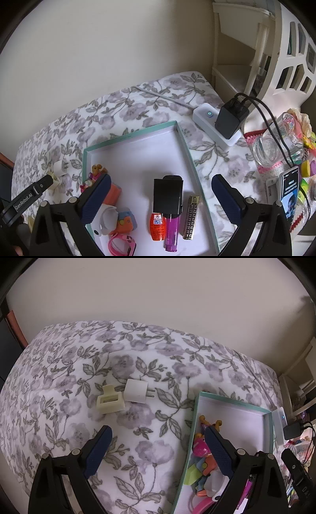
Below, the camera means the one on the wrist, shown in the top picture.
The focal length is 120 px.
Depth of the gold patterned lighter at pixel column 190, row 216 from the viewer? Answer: About 0.162 m
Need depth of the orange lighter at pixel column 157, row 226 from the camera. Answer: About 0.160 m
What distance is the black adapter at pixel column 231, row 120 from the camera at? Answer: About 0.170 m
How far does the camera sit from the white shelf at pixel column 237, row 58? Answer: About 0.352 m
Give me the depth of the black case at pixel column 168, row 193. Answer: About 0.155 m
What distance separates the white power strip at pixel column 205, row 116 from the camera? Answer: About 0.244 m
